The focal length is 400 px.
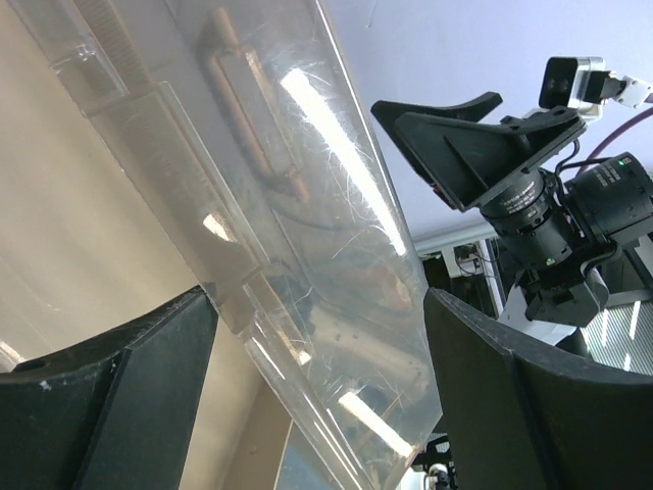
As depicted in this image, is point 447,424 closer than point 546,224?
Yes

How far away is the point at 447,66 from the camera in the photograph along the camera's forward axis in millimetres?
569

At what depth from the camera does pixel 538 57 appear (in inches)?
22.09

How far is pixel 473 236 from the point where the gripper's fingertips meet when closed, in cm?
73.0

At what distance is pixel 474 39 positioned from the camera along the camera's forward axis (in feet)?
1.785

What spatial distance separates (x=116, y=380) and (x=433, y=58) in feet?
1.959

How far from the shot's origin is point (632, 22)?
533 millimetres

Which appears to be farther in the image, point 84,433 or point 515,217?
point 515,217

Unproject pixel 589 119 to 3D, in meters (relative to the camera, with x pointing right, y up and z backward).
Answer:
(0.209, 0.101, -0.316)

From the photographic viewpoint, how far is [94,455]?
7.0 centimetres

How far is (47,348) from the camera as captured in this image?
0.716ft

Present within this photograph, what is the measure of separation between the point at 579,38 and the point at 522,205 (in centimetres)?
38.0

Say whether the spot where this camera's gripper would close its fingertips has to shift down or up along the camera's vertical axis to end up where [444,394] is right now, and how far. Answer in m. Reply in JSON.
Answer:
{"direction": "down", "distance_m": 0.029}

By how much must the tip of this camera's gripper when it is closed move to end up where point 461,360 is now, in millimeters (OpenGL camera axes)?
(39, -14, 42)

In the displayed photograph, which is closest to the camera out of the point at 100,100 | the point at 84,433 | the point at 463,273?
the point at 84,433

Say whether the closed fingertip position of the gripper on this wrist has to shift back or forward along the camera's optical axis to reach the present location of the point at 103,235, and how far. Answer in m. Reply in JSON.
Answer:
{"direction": "forward", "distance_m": 0.116}

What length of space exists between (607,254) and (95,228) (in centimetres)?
40.4

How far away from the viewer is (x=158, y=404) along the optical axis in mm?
95

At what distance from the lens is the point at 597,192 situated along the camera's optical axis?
1.069ft

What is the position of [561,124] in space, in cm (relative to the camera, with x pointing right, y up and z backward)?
(15.8, 8.3, -26.7)

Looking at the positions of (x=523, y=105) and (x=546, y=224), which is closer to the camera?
(x=546, y=224)

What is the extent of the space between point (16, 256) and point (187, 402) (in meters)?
0.166

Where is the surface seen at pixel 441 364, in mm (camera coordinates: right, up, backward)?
(36, -37, -126)

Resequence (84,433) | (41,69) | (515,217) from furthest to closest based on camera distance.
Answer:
(515,217)
(41,69)
(84,433)

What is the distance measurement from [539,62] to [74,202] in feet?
1.991

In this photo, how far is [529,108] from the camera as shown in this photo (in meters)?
0.613

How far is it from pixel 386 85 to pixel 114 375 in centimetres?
59.1
